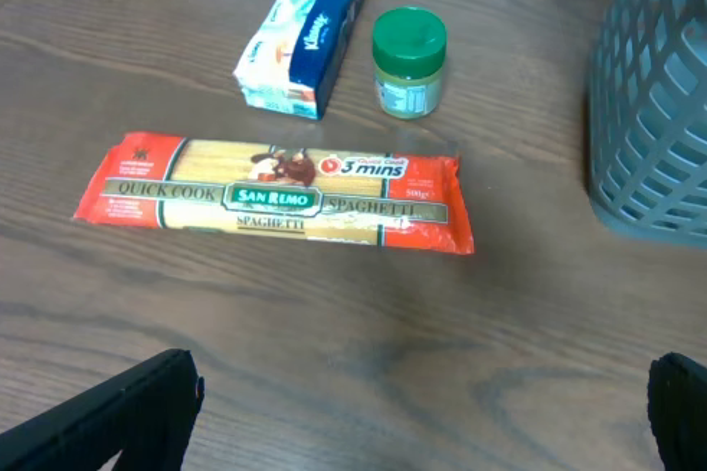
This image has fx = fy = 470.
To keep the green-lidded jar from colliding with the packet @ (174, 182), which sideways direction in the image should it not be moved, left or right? left
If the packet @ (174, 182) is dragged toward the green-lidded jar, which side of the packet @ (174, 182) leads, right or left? right
